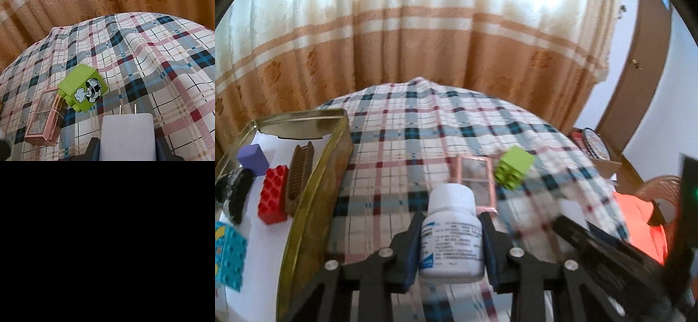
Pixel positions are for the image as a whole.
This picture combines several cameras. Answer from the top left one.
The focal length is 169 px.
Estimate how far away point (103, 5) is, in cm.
44.7
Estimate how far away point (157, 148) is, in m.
0.105
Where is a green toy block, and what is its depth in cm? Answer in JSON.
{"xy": [84, 91], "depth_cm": 16.5}
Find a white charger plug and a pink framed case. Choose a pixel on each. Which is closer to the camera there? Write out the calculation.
White charger plug: pixel (127, 151), depth ≈ 10.5 cm
Pink framed case: pixel (45, 119), depth ≈ 16.6 cm
Comparison: 10.5 < 16.6
Closer to the camera: white charger plug
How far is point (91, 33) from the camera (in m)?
0.283
